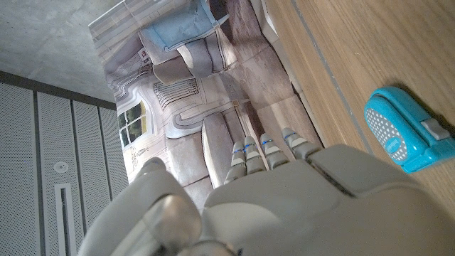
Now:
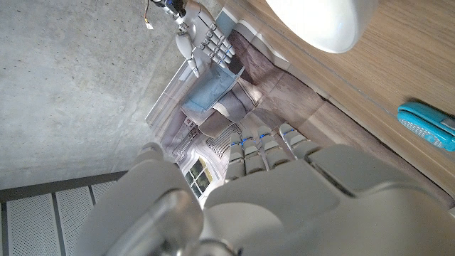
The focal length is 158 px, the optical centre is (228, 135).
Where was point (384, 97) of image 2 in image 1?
[358, 87]
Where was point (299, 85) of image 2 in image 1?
[277, 66]
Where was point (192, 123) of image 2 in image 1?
[147, 58]
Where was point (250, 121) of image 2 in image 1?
[212, 83]
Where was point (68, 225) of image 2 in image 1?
out of view
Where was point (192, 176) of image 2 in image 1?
[125, 120]
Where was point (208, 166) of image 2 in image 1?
[147, 115]
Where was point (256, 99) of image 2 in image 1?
[228, 62]
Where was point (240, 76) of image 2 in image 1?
[220, 26]
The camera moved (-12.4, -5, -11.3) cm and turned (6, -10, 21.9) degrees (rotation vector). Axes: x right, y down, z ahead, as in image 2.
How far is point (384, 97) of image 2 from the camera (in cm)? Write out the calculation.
Match in image 1: (358, 87)
Lens distortion: small
Corrected for the turn = (358, 87) rotated by (-6, 10, -21.9) degrees = (374, 43)
Shift in y = 43 - 97 = -54 px
Pixels from centre = 43 - 135 = -92 px
Depth = (focal length × move down - pixels from centre × move ahead) / shift = (158 × (-5) - (-92) × (-11.3)) / (-54) = (-790 - 1039.6) / (-54) = -1829.6 / (-54) = 33.9 cm
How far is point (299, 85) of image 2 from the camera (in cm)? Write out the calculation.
Match in image 1: (277, 66)
Lens distortion: small, but non-square pixels can throw off triangulation
Depth ≈ 72.2 cm
